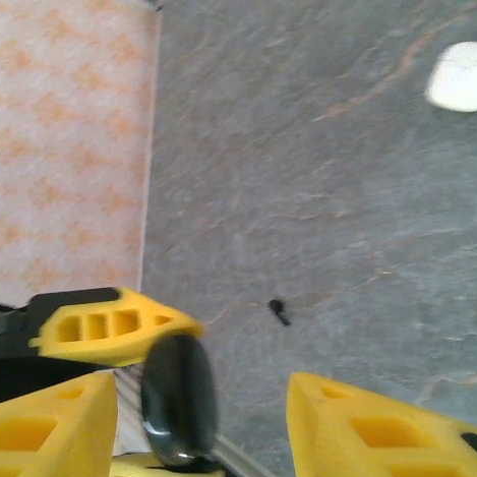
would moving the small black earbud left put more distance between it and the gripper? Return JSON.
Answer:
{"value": false}
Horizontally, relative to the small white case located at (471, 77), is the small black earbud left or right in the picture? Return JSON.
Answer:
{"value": "left"}
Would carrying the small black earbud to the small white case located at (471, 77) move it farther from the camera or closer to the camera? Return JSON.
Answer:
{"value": "closer"}
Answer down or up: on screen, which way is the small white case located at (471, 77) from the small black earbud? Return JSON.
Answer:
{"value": "up"}
